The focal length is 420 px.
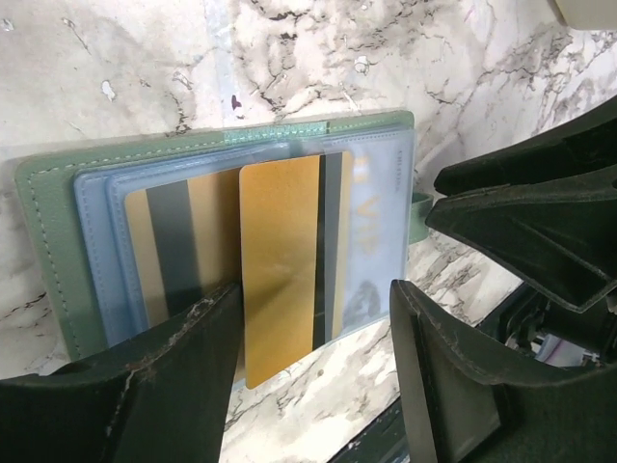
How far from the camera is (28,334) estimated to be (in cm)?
12.1

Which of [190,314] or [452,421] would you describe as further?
[190,314]

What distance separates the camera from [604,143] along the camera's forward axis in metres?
0.171

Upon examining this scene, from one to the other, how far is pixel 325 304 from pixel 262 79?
0.092m

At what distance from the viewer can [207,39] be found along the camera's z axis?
0.129 m

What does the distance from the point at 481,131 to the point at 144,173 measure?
0.205 meters

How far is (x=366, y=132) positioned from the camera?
0.569 ft

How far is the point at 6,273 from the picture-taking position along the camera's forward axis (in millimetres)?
114

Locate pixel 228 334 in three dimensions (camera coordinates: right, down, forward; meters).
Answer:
(-0.024, 0.031, 0.126)

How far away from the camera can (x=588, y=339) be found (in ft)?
1.234

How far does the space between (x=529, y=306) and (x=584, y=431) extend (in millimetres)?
399

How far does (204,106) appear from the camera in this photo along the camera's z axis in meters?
0.135

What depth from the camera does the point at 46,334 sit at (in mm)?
125

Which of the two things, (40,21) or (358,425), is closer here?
(40,21)

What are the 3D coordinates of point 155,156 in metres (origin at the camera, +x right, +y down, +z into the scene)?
(-0.045, -0.022, 0.126)

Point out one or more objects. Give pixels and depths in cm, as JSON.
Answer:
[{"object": "gold card", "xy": [278, 260], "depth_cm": 15.2}]

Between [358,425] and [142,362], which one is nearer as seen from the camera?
[142,362]
